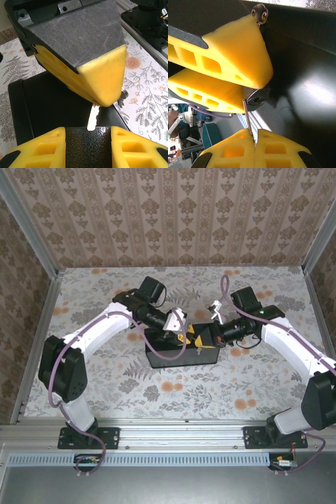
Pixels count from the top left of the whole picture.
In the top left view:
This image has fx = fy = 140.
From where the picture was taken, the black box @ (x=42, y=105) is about 0.129 m away.
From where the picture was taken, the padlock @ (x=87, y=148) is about 0.081 m away.
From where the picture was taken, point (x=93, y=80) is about 0.078 m away.
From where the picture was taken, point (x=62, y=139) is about 0.074 m away.
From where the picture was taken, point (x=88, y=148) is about 0.081 m away.
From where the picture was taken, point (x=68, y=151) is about 0.080 m away.
